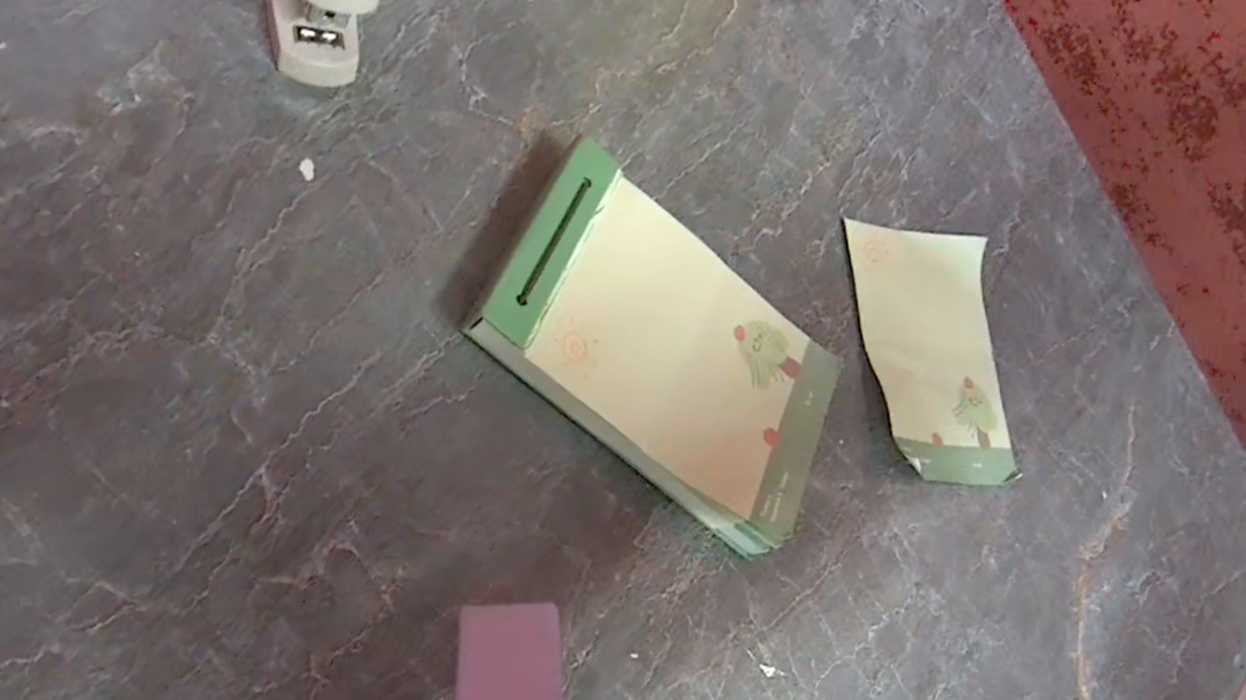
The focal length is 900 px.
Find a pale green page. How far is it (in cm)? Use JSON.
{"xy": [661, 339], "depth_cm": 34.8}
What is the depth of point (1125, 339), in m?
0.51
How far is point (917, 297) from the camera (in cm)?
43.8
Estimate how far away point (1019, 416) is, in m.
0.46
